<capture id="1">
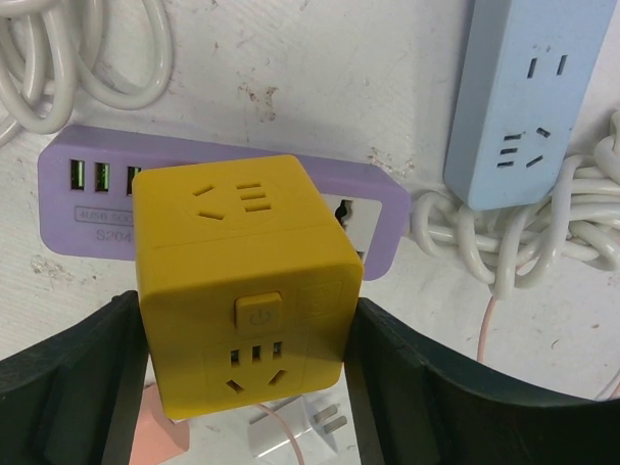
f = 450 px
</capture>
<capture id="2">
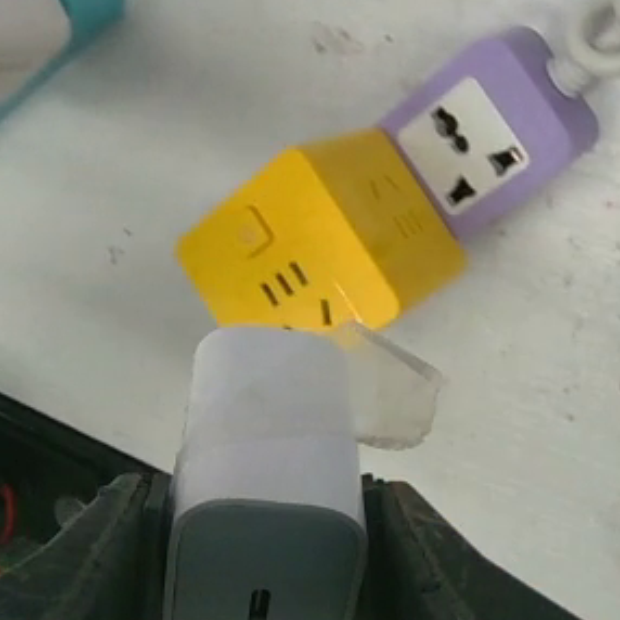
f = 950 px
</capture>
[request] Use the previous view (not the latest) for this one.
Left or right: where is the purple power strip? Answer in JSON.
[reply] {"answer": "left"}
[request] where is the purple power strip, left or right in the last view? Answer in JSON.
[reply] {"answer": "right"}
